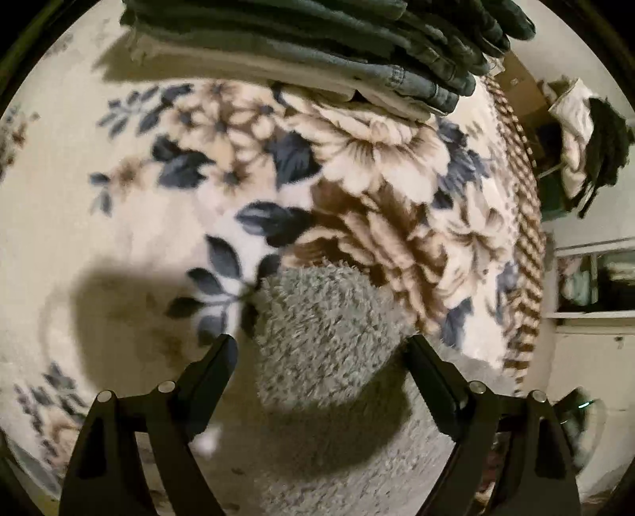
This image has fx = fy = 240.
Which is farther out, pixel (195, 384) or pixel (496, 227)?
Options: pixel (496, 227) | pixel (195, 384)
pixel (496, 227)
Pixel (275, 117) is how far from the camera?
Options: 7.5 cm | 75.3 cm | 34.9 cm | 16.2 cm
16.2 cm
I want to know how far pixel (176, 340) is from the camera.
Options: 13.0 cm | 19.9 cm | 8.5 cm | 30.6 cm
13.0 cm
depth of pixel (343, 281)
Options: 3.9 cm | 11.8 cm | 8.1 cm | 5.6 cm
11.8 cm
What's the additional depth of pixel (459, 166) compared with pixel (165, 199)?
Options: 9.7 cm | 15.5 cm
9.7 cm
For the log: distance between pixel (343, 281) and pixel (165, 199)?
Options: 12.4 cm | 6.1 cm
12.4 cm
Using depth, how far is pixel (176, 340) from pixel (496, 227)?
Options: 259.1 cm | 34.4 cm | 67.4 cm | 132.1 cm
34.4 cm
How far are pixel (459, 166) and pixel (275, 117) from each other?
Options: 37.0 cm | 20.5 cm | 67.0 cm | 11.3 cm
20.5 cm
